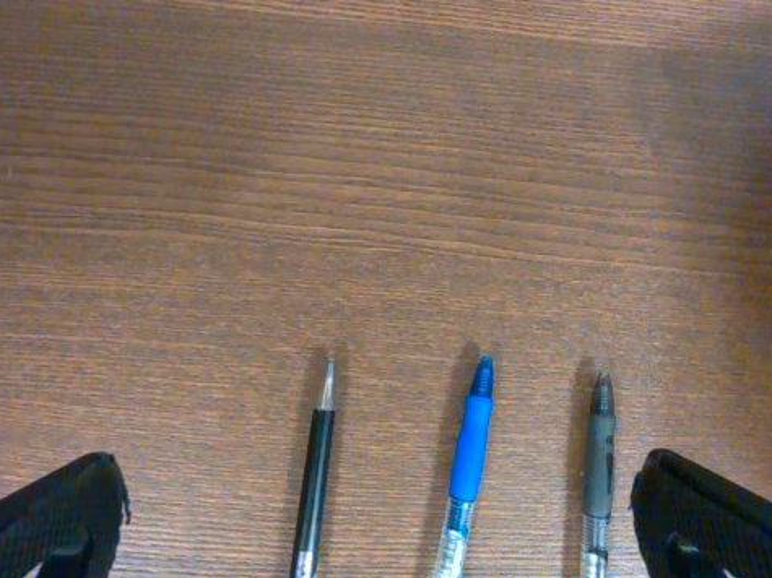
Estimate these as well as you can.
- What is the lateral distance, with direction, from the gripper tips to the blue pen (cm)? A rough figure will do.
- 3 cm to the right
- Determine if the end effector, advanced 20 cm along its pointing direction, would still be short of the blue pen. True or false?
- false
